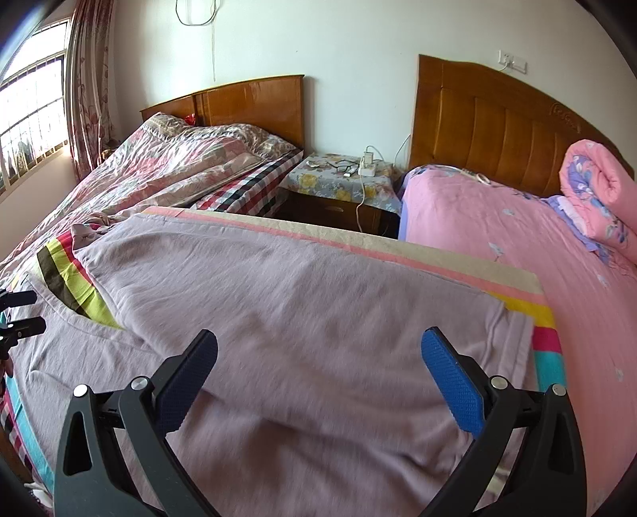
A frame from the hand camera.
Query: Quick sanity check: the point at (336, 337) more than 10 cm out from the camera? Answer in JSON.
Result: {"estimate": true}
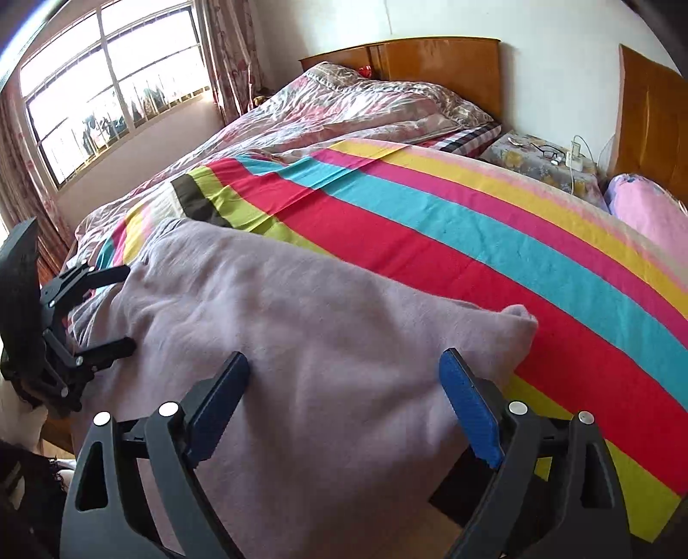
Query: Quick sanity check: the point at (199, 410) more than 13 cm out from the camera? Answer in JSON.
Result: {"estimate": false}
